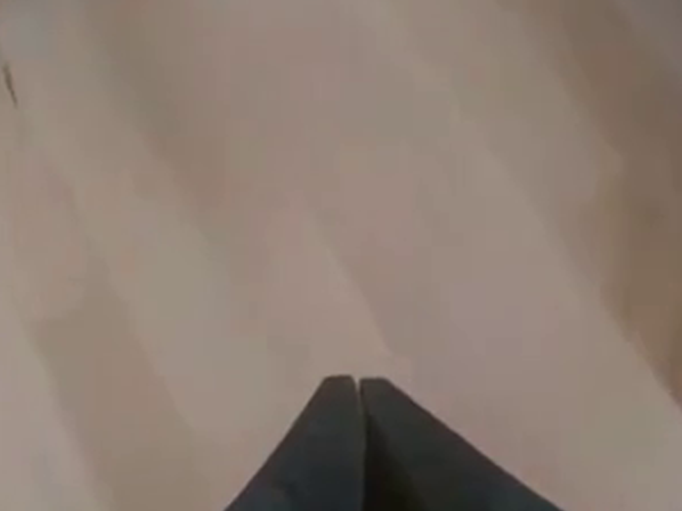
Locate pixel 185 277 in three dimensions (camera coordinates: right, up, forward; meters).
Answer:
(-0.073, -0.010, 0.344)

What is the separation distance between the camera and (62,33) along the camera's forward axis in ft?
1.277

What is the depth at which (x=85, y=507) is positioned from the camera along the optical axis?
0.312 meters

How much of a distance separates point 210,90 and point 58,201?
0.308 ft

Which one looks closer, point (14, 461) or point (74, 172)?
point (14, 461)

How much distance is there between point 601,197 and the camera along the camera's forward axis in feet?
1.151

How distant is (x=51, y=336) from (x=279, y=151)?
0.139 metres

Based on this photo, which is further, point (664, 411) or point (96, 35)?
point (96, 35)

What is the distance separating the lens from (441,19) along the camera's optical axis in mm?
384

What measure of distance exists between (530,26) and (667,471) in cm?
22.0

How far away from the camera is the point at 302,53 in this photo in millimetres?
381

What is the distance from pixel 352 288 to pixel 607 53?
0.567ft

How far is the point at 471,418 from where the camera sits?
1.050ft

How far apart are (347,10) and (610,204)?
16.3cm

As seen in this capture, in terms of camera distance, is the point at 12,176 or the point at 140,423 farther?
the point at 12,176

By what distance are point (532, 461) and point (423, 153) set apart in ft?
0.490

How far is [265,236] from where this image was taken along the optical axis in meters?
0.350

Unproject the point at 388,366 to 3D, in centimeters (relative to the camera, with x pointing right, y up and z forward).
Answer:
(2.1, -4.9, 32.8)

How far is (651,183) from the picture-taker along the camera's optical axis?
35.2 centimetres

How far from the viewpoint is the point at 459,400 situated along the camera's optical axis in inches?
12.70

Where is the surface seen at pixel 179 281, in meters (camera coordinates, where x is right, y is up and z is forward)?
(-0.076, -0.012, 0.344)
